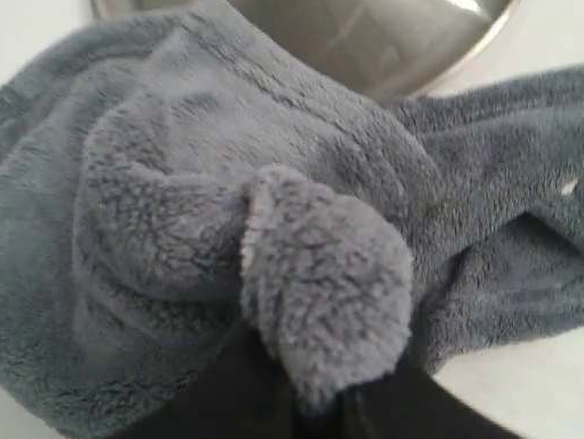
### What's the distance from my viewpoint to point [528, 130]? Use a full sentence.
The distance between the camera and point [528, 130] comes out to 241 mm.

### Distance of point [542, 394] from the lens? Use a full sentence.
The camera sees point [542, 394] at a depth of 252 mm.

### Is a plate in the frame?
yep

